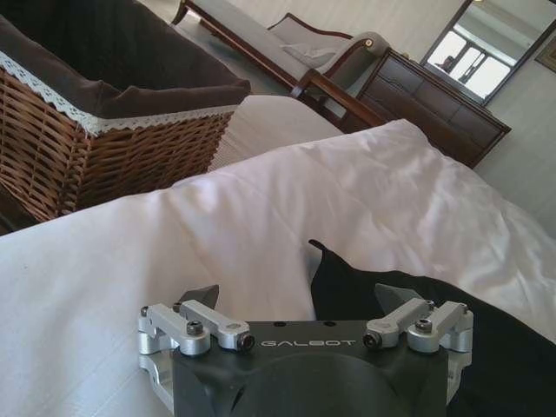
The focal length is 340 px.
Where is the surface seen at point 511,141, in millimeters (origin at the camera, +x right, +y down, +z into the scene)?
(1992, -615, 2920)

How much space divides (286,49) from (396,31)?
3.407 ft

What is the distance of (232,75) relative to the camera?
1.780 ft

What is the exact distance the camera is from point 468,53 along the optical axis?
9.368 ft

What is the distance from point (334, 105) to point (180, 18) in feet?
5.474

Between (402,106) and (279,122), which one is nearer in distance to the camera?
(279,122)

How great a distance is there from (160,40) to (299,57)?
8.269 ft

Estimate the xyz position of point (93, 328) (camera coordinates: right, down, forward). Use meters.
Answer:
(-0.086, 0.054, 0.157)

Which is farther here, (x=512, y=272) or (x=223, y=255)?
(x=512, y=272)

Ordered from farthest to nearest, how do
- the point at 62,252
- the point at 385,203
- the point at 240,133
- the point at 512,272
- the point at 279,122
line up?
the point at 279,122
the point at 240,133
the point at 512,272
the point at 385,203
the point at 62,252

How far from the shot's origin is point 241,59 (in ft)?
11.000

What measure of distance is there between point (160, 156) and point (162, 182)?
0.070m

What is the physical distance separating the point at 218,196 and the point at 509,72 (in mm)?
3333

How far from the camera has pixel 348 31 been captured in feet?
10.596

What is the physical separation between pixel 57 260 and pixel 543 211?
12.054ft

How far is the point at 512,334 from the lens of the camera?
0.403m

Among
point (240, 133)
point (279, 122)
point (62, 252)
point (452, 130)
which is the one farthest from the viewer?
point (452, 130)

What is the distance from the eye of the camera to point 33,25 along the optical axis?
22.35 inches

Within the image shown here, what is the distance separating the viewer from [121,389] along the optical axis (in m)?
0.147

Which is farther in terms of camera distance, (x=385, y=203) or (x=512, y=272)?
(x=512, y=272)

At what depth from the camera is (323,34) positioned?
3229mm

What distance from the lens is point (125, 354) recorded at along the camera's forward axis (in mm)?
157

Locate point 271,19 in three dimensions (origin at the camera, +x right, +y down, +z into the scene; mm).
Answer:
(-81, -1985, 3500)
